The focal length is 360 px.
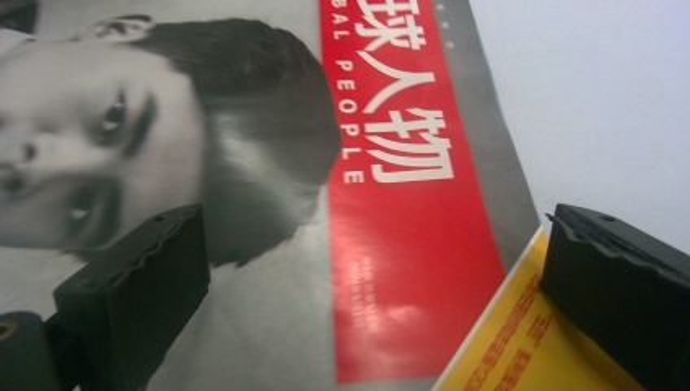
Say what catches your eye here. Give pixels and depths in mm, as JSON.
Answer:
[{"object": "yellow page", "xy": [529, 342], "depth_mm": 95}]

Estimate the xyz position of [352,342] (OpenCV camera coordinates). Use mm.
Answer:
(2, 41, 97)

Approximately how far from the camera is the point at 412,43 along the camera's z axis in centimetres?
14.6

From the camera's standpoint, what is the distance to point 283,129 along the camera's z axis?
126mm

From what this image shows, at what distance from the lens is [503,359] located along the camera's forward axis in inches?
3.67

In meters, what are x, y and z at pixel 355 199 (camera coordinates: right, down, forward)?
(0.004, 0.001, 0.115)

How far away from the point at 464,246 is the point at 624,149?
7.4 cm

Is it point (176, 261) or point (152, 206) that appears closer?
point (176, 261)

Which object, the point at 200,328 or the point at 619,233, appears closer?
the point at 619,233

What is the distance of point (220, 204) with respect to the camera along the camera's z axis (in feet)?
0.372

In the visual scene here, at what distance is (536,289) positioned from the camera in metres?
0.100

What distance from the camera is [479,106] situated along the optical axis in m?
0.133

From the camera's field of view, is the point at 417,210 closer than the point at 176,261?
No

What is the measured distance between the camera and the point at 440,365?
94mm

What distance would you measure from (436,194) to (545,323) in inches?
1.84

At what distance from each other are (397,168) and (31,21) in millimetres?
162

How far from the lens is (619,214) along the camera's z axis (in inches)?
4.54

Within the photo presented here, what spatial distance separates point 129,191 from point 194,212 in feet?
0.159
